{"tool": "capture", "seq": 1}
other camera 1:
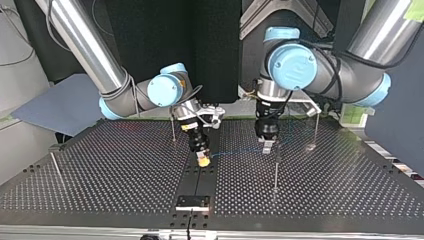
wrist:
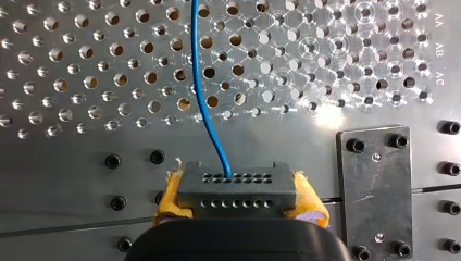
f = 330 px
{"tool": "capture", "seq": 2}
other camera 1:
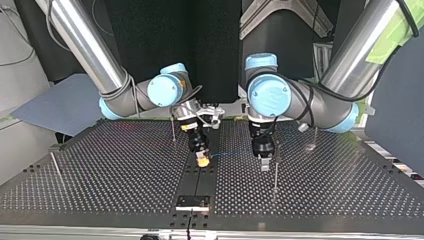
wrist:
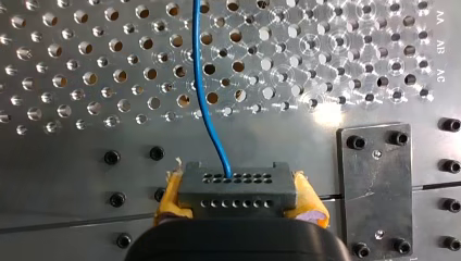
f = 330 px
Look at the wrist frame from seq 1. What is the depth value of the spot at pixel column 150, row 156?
Roughly 22.8 cm.
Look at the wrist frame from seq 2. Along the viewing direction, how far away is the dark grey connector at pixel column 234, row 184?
It's roughly 12.3 cm from the lens.
